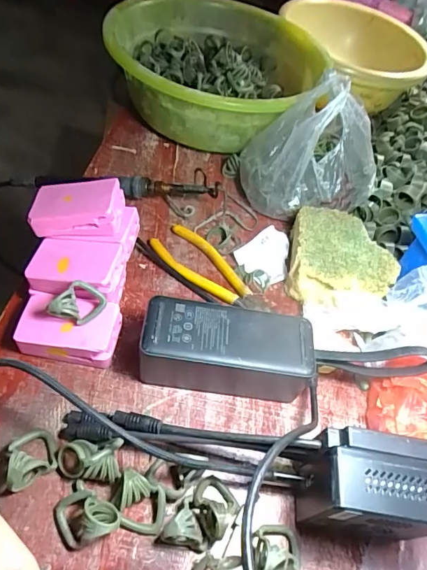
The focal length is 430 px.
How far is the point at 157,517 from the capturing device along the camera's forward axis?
0.28 m

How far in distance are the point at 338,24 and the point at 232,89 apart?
326mm

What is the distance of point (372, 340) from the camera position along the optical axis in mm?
385

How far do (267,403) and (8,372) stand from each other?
0.20m

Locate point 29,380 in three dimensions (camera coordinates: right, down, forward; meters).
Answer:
(-0.140, 0.073, 0.323)

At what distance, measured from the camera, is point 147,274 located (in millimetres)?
407

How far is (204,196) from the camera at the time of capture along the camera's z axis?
48.6 centimetres

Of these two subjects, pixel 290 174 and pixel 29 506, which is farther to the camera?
pixel 290 174

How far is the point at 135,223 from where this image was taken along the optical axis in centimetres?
38.8

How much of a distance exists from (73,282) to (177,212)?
6.76 inches

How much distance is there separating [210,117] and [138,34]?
190 millimetres

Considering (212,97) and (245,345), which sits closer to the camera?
(245,345)

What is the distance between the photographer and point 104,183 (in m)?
0.37

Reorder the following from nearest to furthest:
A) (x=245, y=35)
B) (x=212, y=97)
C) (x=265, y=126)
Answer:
(x=212, y=97)
(x=265, y=126)
(x=245, y=35)

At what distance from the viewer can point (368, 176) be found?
484mm

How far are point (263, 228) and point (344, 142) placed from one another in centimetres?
12.2

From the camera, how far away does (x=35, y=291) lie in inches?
13.75

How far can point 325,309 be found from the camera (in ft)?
1.29

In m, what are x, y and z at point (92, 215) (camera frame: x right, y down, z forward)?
(-0.098, -0.056, 0.351)

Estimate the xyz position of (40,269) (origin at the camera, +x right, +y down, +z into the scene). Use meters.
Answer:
(-0.136, -0.012, 0.339)

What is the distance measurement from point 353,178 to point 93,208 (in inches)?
11.27

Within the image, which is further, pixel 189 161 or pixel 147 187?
pixel 189 161

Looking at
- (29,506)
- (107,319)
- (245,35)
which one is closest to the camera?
(29,506)
